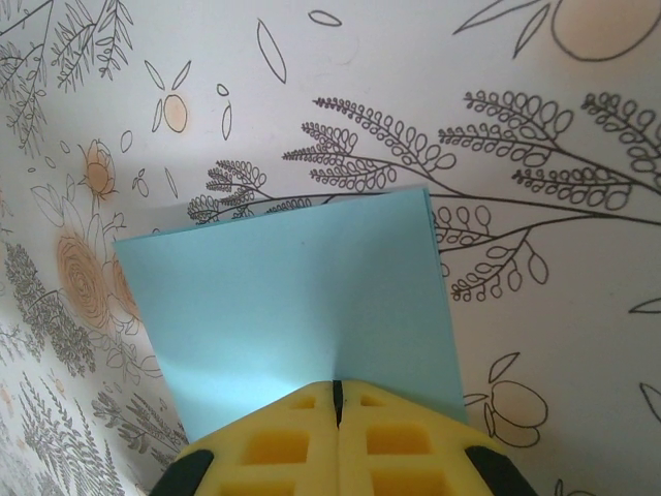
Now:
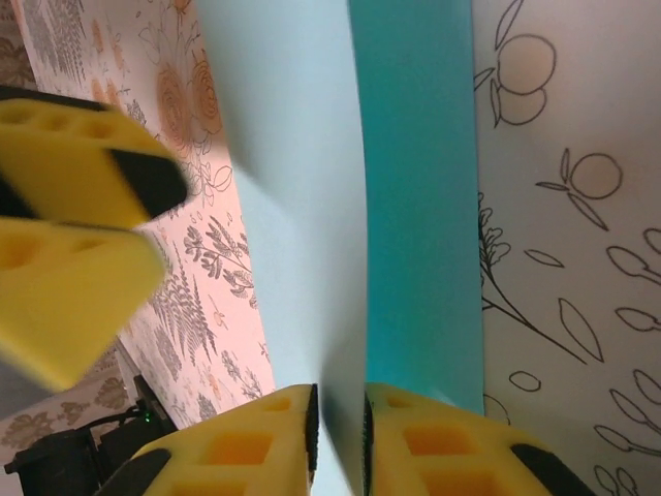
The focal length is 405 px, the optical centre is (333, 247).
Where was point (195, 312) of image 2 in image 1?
[106, 475]
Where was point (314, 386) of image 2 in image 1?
on the gripper
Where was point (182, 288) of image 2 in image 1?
[86, 446]
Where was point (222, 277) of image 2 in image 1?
[150, 454]
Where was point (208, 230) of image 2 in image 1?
[130, 405]
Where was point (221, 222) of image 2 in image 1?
[150, 404]
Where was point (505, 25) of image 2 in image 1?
[496, 368]
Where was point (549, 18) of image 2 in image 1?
[538, 379]
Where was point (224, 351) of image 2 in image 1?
out of view
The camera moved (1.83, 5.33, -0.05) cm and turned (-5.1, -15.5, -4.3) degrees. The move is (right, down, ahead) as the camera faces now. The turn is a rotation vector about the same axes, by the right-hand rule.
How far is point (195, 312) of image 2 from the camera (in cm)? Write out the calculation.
Same point in image 1: (106, 475)
Lens distortion: small
With the camera's turn undone = (106, 475) rotated by (5.1, 15.5, 4.3) degrees = (227, 398)
Shift in y = 398 - 312 = 86 px
Pixels from centre = 398 - 247 = 151 px
Depth = (focal length * move down - pixels from centre * move ahead) / shift = (405 * 5.33 - 151 * (-0.05)) / 86 = (2158.65 - (-7.55)) / 86 = 2166.2 / 86 = 25.2 cm
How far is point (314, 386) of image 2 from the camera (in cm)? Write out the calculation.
Same point in image 1: it moves with the camera, so can't triangulate
Depth by eye ≈ 8.8 cm
